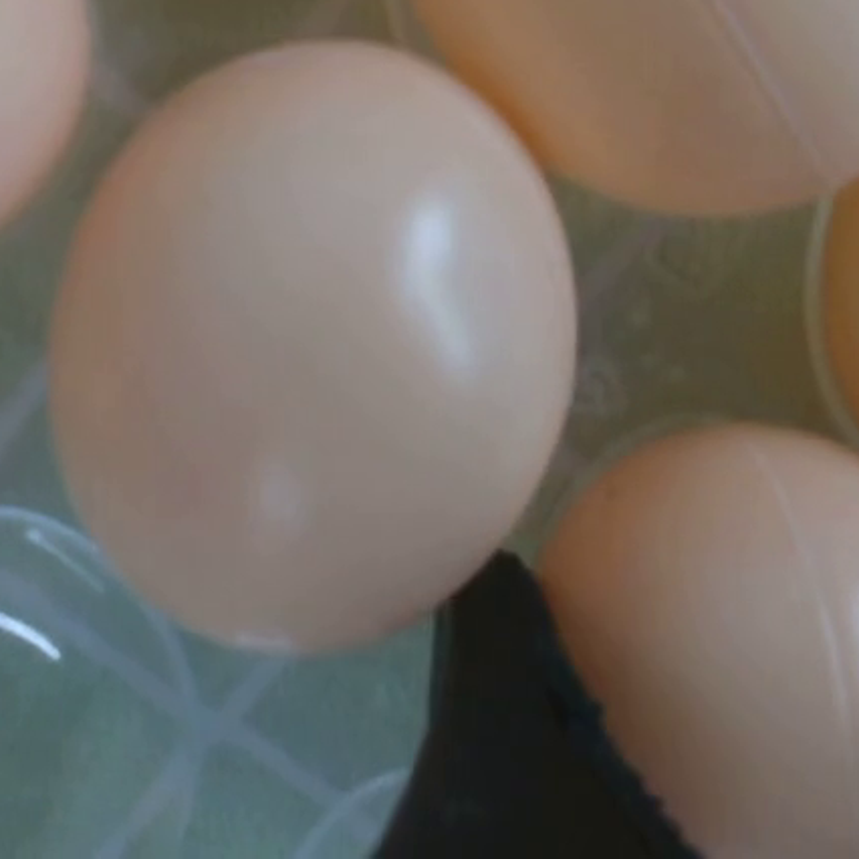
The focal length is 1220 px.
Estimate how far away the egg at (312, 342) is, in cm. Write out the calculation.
True size ≈ 5.2 cm
Endpoints: (312, 43), (312, 650)
Size in the image = 650 − 43 = 607 px
Depth = focal length × true size / size in the image = 1220 × 5.2 / 607 = 10.5 cm
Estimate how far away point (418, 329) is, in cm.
9.8
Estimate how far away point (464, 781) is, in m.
0.077
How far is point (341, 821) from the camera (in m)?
0.157
